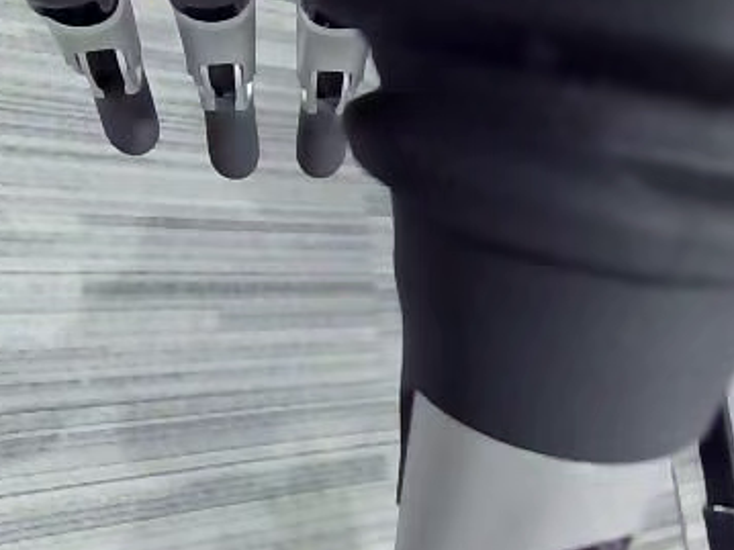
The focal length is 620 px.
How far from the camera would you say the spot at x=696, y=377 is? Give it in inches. 2.8
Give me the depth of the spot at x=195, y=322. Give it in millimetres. 638
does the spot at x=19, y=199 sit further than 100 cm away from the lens No
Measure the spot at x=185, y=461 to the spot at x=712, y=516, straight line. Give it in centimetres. 90.2
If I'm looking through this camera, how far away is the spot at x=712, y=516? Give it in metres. 1.063
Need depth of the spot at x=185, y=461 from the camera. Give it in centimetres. 61.7
